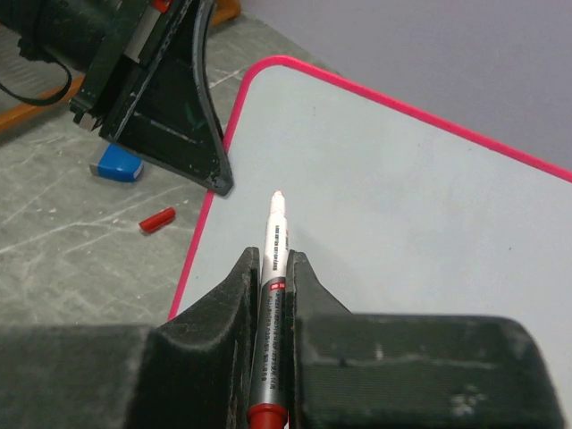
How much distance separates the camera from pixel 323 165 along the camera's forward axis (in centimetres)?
25.8

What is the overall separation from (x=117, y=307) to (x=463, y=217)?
332 millimetres

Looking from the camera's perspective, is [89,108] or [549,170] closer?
[89,108]

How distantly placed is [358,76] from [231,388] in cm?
67.1

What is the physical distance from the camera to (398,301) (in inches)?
11.26

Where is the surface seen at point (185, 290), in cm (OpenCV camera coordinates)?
(-7.5, 5.7, 29.3)

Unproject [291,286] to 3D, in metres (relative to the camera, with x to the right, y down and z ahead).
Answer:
(0.002, 0.021, 0.115)

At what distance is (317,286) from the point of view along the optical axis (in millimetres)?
109

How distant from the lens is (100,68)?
0.663ft

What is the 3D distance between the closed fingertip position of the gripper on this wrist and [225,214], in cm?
13.7

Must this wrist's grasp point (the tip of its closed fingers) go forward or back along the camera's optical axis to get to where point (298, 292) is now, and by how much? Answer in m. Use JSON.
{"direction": "back", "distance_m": 0.047}

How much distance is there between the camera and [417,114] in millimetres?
243

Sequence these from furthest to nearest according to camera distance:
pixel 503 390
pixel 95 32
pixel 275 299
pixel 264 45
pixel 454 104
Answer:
1. pixel 264 45
2. pixel 454 104
3. pixel 95 32
4. pixel 275 299
5. pixel 503 390

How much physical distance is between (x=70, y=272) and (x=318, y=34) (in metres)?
0.538

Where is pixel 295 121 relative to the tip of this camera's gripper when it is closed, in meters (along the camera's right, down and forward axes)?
(0.009, -0.079, 0.102)

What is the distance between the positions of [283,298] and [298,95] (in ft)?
0.521

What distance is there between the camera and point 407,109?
0.243m

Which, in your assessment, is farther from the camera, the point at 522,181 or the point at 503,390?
the point at 522,181

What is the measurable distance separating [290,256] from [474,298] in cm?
19.0

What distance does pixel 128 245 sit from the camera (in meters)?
0.431

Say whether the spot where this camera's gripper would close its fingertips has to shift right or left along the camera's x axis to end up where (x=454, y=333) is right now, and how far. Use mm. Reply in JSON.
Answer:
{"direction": "right", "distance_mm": 17}

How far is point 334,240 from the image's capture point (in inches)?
11.05

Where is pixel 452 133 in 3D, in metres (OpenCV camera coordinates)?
(0.106, -0.052, 0.244)

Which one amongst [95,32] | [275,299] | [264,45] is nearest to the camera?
[275,299]

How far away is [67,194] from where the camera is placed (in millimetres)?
447

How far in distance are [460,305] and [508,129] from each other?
41.0 cm

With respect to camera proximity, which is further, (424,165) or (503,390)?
(424,165)
